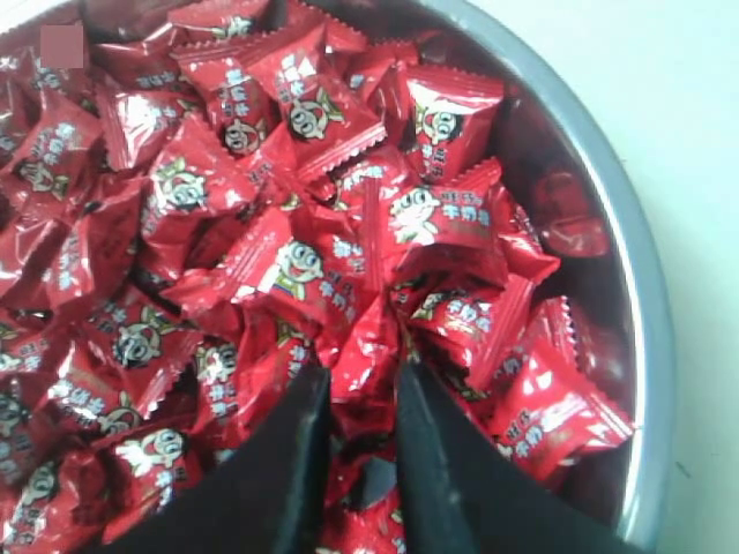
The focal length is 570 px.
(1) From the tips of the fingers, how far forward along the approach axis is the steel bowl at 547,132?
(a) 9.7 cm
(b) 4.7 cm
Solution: (b) 4.7 cm
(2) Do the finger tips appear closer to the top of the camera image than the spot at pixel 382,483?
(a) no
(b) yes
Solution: (b) yes
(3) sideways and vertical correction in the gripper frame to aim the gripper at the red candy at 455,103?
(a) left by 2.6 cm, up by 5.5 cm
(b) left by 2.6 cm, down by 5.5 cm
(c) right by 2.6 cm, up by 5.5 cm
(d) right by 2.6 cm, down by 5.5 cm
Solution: (c) right by 2.6 cm, up by 5.5 cm
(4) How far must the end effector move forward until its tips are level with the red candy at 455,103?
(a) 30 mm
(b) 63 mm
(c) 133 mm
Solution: (b) 63 mm
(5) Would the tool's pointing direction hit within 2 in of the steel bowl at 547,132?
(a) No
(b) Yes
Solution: (a) No
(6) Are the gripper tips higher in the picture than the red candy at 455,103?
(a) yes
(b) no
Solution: (b) no
